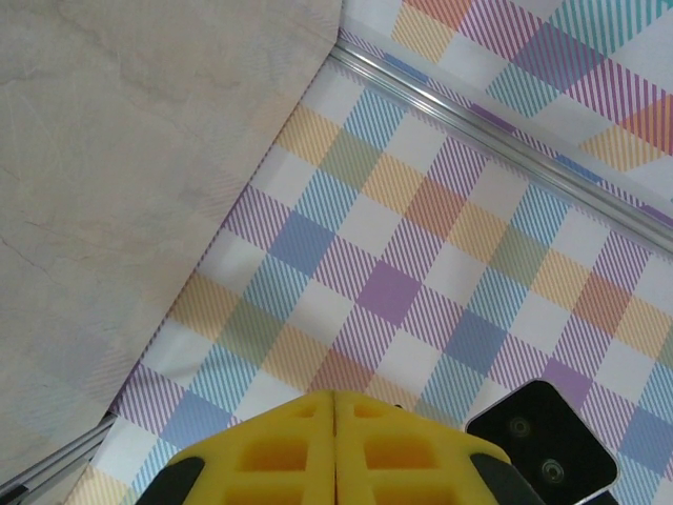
Checking: how far is the point at (407,60) from my camera right now? Report lengths in meters. Answer in JSON.
=> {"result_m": 0.696}
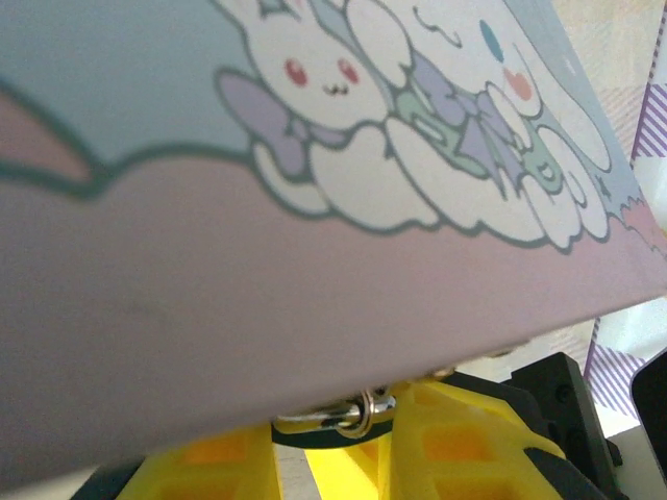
Checking: how far is the point at (651,127) from my camera right now? Report lengths in meters. Answer in JSON.
=> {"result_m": 0.511}
